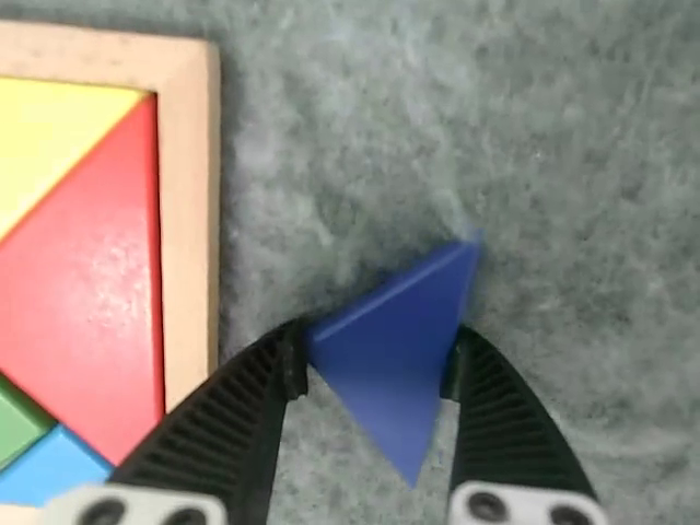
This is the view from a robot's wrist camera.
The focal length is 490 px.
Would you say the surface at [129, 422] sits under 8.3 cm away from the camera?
No
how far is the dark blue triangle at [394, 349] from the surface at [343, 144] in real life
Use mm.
46
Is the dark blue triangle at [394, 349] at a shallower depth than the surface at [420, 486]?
Yes
